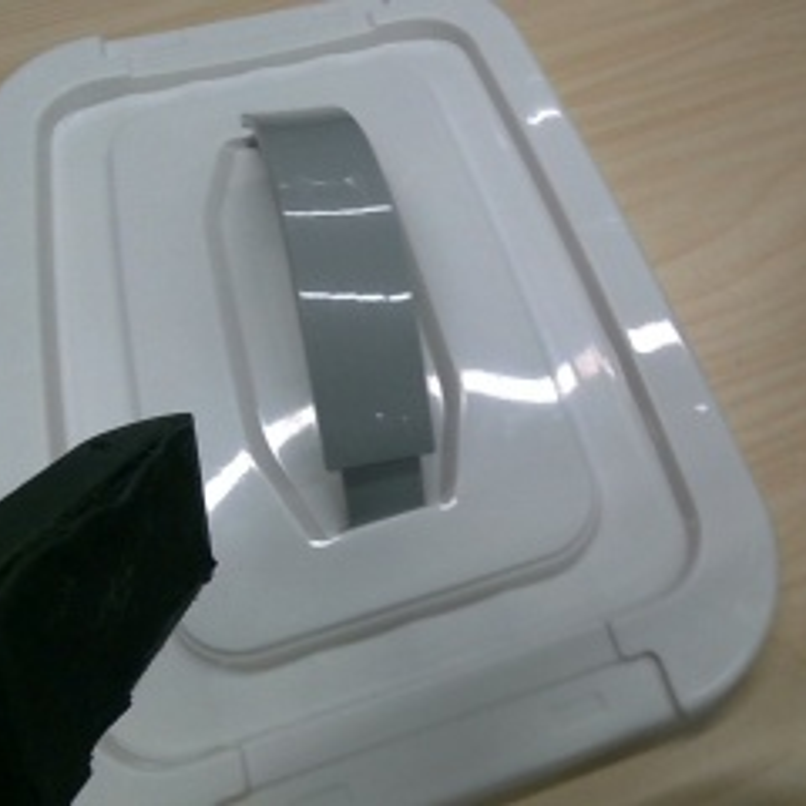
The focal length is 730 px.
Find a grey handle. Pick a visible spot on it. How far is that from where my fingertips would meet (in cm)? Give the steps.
Where the fingertips would meet: pixel (563, 444), depth ~ 11.2 cm
Grey handle: pixel (347, 317), depth ~ 15.1 cm
Ahead = object depth - fingertip depth = 15.1 - 11.2 = 3.9 cm
Right of the fingertips ~ -4.1 cm
Down from the fingertips ~ -2.4 cm
Distance = sqrt(ahead**2 + right**2 + down**2) = sqrt(3.9**2 + (-4.1)**2 + (-2.4)**2) = 6.1 cm
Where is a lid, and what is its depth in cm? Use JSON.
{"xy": [357, 387], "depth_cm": 15.2}
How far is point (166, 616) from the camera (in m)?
0.080
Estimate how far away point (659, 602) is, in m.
0.155
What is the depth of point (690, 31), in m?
0.255
